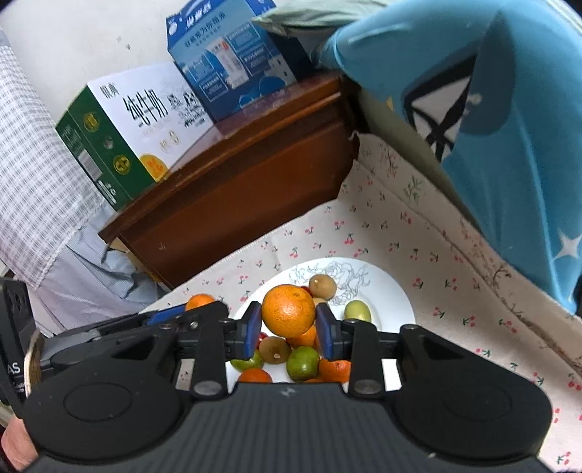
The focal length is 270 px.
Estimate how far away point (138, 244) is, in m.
0.444
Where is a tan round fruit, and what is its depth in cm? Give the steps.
Pixel: (322, 285)
Opposite edges: (309, 287), (336, 287)
Span in pixels = 336 - 309 = 27 px
Physical span ≈ 2.8 cm
Depth = focal length · physical span / span in pixels = 270 · 2.8 / 27 = 28.0 cm
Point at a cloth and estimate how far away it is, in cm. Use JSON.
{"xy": [487, 81], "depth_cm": 7.9}
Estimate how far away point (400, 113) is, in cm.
19.8
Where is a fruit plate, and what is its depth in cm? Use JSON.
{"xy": [358, 279], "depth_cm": 26.7}
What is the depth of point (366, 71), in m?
0.219
